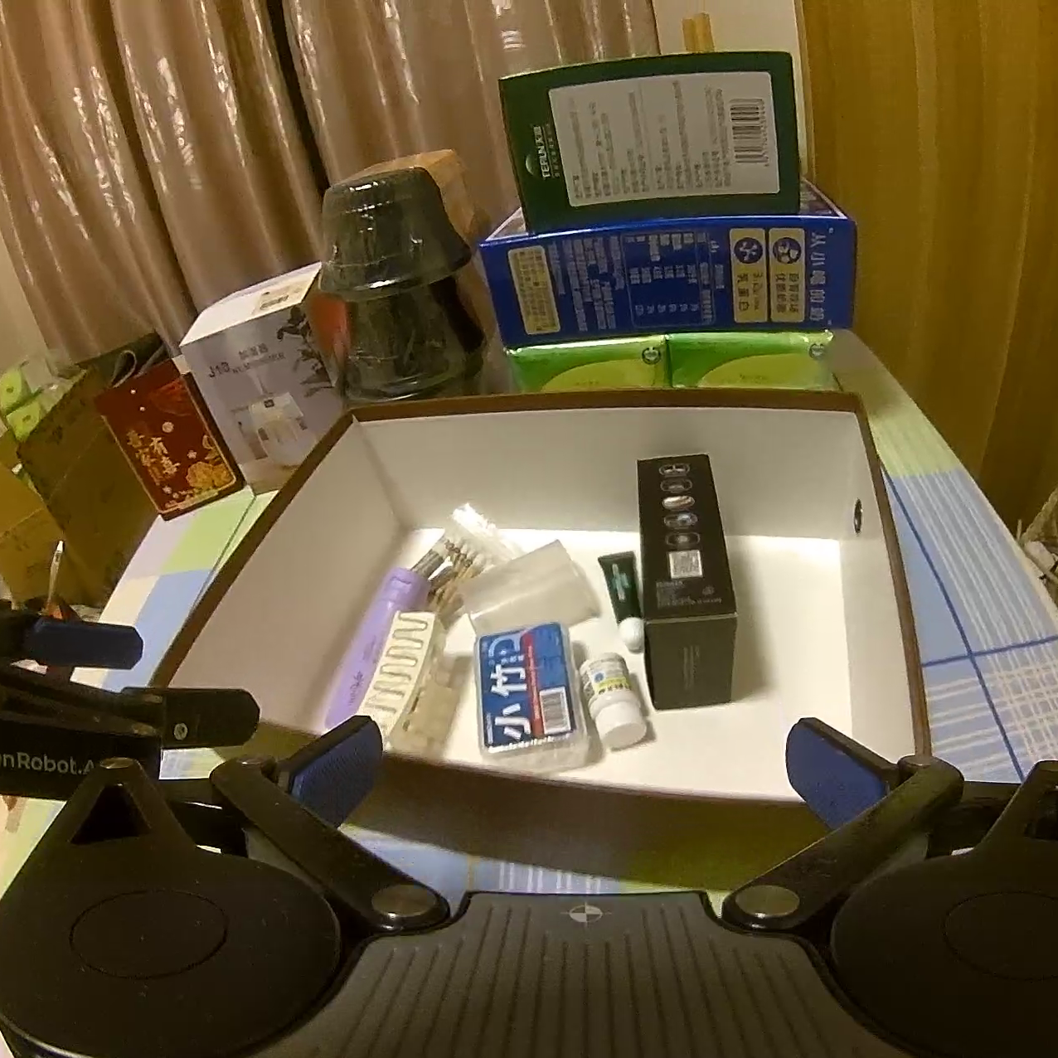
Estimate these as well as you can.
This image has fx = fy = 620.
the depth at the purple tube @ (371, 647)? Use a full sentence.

The purple tube @ (371, 647) is at a depth of 35.9 centimetres.

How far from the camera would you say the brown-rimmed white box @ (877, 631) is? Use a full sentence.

The z-distance from the camera to the brown-rimmed white box @ (877, 631) is 26.7 centimetres.

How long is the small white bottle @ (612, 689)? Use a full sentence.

The estimated length of the small white bottle @ (612, 689) is 5.3 centimetres.

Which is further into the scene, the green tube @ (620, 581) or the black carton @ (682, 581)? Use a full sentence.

Depth comparison of the green tube @ (620, 581) and the black carton @ (682, 581): the farther is the green tube.

